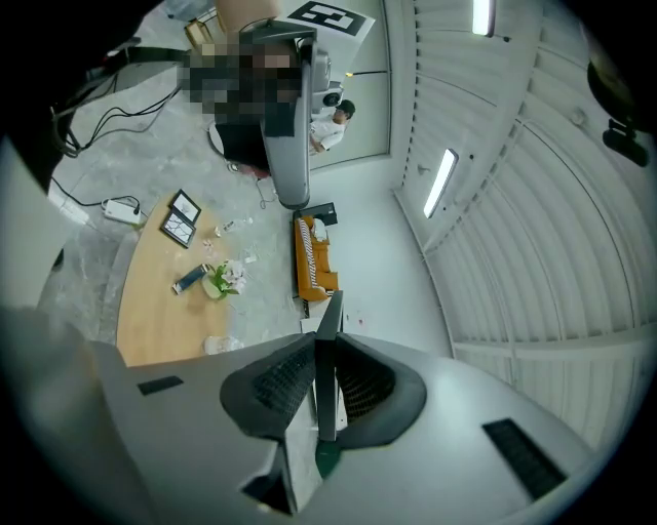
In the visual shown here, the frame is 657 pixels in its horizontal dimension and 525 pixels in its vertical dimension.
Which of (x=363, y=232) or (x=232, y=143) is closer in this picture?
(x=232, y=143)

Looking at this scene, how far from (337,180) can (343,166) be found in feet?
1.305

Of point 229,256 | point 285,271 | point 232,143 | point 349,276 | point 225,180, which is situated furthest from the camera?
point 349,276

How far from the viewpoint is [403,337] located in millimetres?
2529

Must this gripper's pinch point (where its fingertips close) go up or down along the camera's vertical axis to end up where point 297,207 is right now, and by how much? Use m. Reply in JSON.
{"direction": "up", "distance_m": 0.093}

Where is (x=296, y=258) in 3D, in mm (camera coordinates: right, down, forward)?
(-707, 18, 3205)

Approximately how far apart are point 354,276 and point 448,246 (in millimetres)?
1875

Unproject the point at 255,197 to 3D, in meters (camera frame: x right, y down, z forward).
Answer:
(-1.090, -0.890, 2.039)

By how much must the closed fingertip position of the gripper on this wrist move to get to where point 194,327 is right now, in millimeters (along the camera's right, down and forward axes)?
(-552, 236, 376)

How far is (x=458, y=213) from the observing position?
174.8 centimetres

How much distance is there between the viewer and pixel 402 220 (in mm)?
3454

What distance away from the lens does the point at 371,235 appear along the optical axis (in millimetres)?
3461

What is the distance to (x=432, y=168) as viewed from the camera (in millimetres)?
2117

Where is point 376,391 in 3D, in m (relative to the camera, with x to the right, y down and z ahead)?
(0.023, 0.066, 0.060)

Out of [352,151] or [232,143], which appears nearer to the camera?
[232,143]

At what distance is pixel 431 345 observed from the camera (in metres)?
2.369

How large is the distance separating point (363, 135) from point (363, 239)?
2.199 meters

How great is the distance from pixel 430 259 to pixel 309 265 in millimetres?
2484

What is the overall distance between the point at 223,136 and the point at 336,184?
12.182ft

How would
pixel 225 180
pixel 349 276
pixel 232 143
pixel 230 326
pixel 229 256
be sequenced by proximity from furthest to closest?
pixel 349 276 → pixel 225 180 → pixel 230 326 → pixel 229 256 → pixel 232 143

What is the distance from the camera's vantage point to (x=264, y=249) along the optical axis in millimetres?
2082

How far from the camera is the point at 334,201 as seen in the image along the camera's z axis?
13.078ft

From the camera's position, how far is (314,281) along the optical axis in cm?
284.4

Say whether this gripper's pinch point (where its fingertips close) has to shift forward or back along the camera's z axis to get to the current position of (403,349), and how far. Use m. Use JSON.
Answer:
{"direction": "back", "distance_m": 0.033}

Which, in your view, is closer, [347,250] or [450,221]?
[450,221]

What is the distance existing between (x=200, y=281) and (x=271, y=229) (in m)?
1.972

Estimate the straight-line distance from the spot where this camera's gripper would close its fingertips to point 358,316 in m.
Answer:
2.818
